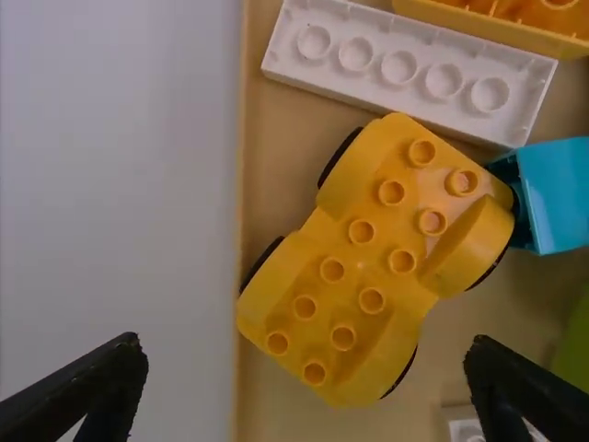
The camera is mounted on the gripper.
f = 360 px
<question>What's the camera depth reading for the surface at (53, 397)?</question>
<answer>approximately 6.2 cm</answer>
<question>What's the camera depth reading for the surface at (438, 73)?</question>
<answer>approximately 12.5 cm</answer>
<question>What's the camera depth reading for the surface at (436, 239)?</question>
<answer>approximately 11.7 cm</answer>
